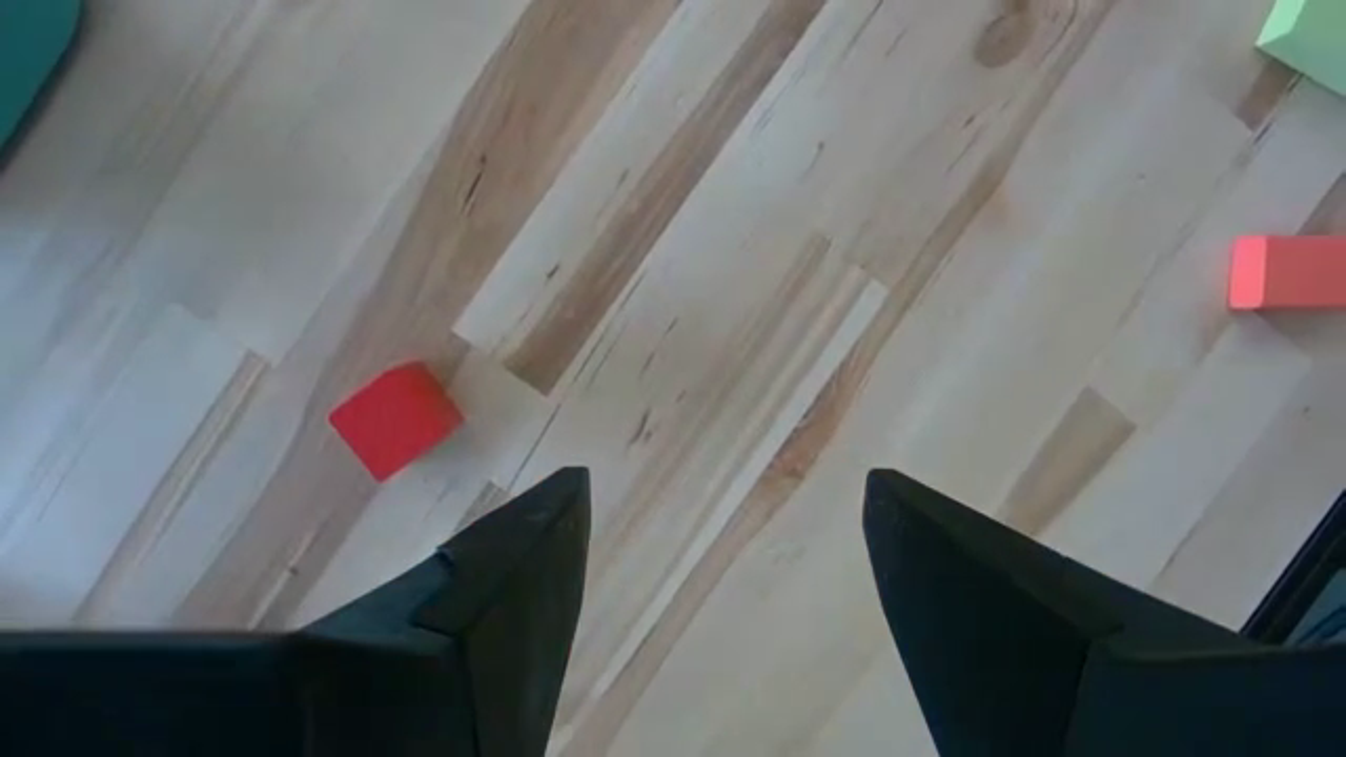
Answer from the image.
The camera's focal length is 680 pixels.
the small red cube grasp width (metres): 0.039
sensor-to-small red cube distance (metres): 0.227
